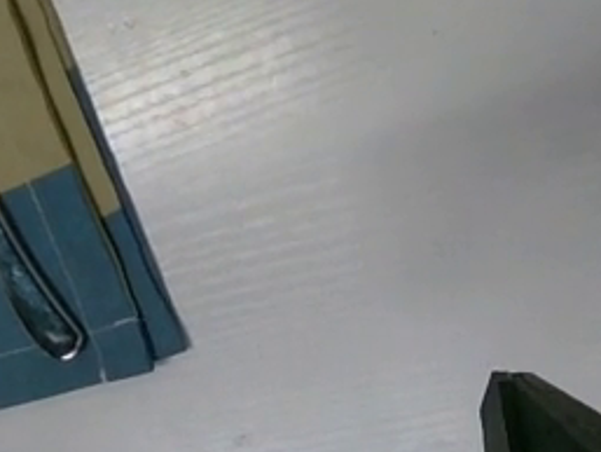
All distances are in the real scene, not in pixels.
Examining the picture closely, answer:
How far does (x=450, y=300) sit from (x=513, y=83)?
73 mm

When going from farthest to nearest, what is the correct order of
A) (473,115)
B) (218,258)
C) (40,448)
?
(40,448), (218,258), (473,115)

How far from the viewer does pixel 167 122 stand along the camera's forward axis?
31.1 centimetres

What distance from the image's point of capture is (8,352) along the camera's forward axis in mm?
343

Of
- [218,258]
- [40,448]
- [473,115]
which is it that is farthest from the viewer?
[40,448]

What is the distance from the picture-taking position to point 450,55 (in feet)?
0.94

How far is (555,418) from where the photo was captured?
0.400 feet

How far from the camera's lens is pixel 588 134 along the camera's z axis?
285 millimetres

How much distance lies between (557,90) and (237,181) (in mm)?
106

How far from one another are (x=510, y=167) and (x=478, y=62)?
0.03 metres

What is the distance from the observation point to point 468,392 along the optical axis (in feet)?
1.02

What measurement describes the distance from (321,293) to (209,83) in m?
0.08

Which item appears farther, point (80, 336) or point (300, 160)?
point (80, 336)

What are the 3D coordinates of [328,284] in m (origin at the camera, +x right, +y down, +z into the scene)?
(0.009, 0.020, 0.313)

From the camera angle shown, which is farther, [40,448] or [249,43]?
[40,448]

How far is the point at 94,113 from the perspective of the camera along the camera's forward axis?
1.032 feet

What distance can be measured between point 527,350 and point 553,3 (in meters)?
0.11

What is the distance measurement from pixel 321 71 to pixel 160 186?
0.07 meters

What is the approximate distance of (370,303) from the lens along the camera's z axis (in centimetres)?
31.2

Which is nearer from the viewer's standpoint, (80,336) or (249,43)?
(249,43)

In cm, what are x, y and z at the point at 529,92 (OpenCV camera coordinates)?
(7.0, -4.1, 28.6)

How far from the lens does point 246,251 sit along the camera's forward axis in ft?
1.04

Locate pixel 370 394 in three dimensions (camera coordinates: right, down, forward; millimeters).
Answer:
(24, 59, 320)
